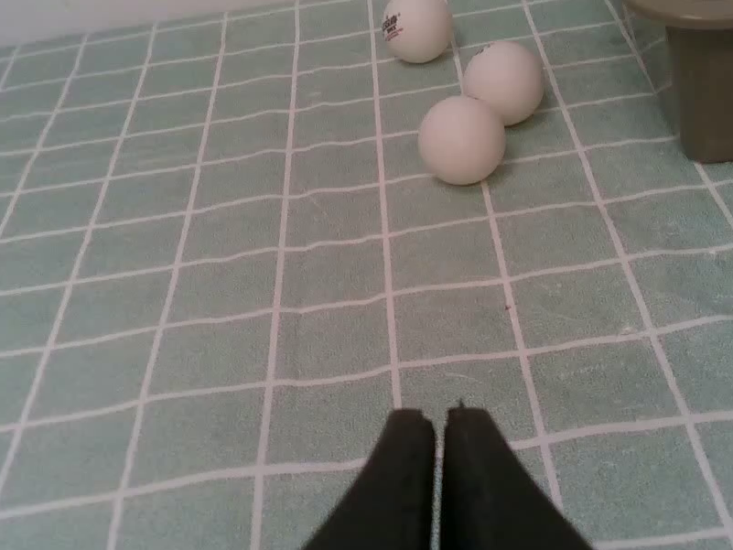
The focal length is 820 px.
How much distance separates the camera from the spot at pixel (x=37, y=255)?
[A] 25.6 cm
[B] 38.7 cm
B
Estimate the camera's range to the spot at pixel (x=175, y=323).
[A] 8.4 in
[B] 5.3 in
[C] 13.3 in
C
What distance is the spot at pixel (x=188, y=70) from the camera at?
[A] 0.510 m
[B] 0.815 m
A
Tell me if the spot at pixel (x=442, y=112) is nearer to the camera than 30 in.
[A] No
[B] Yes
B
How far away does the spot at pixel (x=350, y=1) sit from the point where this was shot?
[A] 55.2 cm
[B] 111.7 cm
A
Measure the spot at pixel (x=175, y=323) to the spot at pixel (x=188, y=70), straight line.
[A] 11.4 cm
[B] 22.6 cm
B
